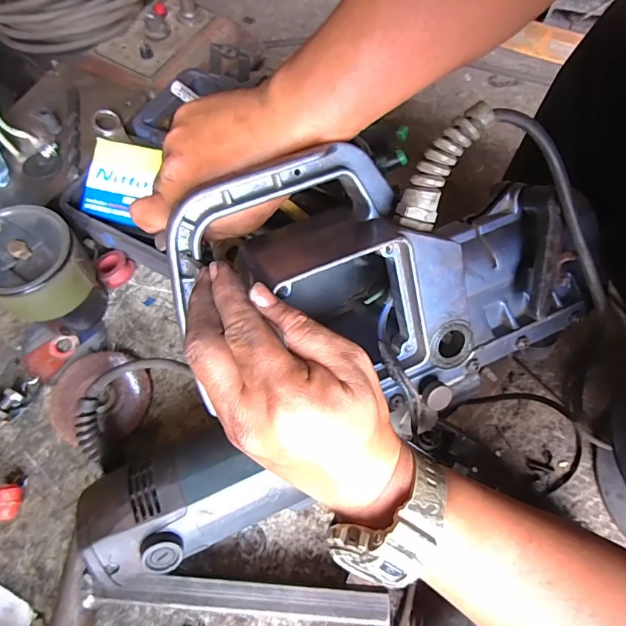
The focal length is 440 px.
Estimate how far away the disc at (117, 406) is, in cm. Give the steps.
Endpoints: (49, 398), (151, 398)
True size ~ 9.9 cm
Apparent size = 151 - 49 = 102 px
Depth = focal length * true size / apparent size = 440 * 9.9 / 102 = 42.7 cm
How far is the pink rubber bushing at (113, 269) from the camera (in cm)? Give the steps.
Endpoints: (103, 284), (132, 260)
True size ~ 4.1 cm
Apparent size = sqrt((132 - 103)**2 + (284 - 260)**2) = 38 px
Depth = focal length * true size / apparent size = 440 * 4.1 / 38 = 47.5 cm
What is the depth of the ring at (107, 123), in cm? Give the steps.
Endpoints: (91, 125), (123, 125)
True size ~ 3.4 cm
Apparent size = 123 - 91 = 32 px
Depth = focal length * true size / apparent size = 440 * 3.4 / 32 = 46.8 cm
